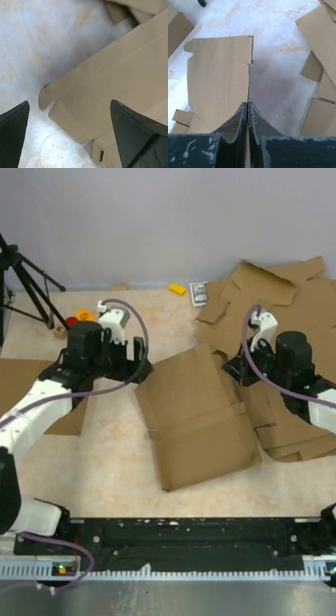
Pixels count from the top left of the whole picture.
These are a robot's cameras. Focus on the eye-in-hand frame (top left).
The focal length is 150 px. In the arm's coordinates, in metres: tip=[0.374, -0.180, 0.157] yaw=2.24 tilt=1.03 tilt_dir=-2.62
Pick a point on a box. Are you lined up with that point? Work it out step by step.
Box: at (137, 70)
Where the gripper would land if lowered straight down: (58, 104)
Offset right in the image ≈ 0.102 m
Offset up in the image ≈ 0.047 m
Image right, in the arm's axes = (cos(yaw), sin(yaw)) = (cos(2.24), sin(2.24)) = (-0.620, 0.784)
Image up, in the arm's axes = (-sin(yaw), cos(yaw)) = (-0.784, -0.620)
Move = offset right · image right + offset up · image up = 0.102 · (-0.620, 0.784) + 0.047 · (-0.784, -0.620) = (-0.100, 0.051) m
Target = tip + move = (0.374, -0.180) + (-0.100, 0.051) = (0.274, -0.129) m
Length of the move = √((-0.100)² + 0.051²) = 0.112 m
Lined up (within 0.02 m)? 0.112 ≥ 0.02, so no
